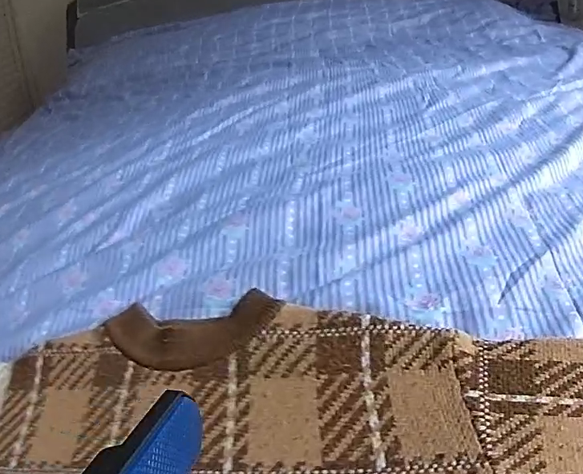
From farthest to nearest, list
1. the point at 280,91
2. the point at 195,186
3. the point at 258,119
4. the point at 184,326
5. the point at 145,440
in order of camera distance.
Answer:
1. the point at 280,91
2. the point at 258,119
3. the point at 195,186
4. the point at 184,326
5. the point at 145,440

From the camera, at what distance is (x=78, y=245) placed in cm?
49.3

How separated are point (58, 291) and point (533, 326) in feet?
1.323

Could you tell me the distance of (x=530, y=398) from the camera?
9.66 inches

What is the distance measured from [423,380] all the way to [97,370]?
22.6 cm

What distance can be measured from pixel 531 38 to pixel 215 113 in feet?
2.773

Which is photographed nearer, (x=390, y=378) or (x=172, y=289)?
(x=390, y=378)

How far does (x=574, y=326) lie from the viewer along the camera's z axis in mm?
288

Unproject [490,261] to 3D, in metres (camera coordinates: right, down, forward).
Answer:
(0.151, 0.018, 0.354)

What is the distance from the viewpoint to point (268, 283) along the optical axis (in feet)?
1.246

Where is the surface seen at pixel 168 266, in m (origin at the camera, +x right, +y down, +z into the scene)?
(-0.109, 0.025, 0.422)

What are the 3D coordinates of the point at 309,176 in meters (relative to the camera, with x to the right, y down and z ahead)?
(0.019, -0.064, 0.525)

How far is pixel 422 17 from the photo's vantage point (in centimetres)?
122.2

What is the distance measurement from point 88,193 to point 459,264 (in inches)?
18.66

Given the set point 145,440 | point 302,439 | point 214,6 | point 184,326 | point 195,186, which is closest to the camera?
point 145,440

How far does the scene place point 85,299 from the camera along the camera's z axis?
403mm

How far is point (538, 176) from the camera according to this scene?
0.447 meters

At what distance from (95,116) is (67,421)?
84.2 cm

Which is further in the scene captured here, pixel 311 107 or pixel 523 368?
pixel 311 107

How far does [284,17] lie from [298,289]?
1218mm

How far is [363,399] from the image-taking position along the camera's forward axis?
0.272 meters

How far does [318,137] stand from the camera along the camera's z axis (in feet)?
2.017

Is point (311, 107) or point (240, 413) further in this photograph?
point (311, 107)
